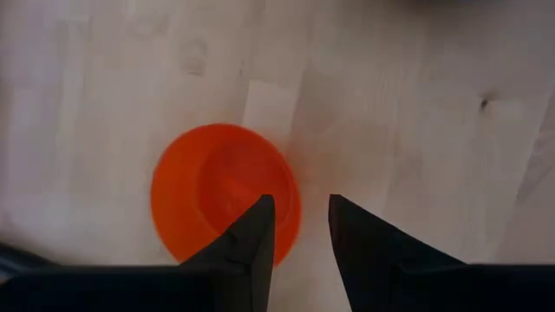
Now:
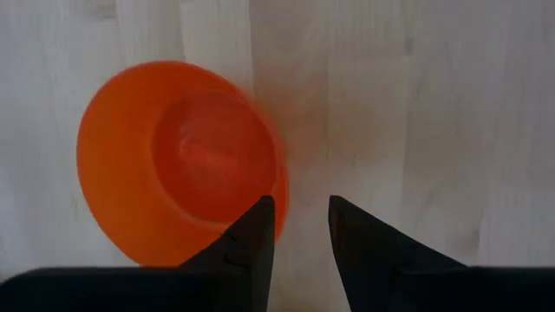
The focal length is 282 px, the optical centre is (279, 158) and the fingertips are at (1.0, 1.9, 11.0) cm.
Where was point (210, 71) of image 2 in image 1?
[255, 132]
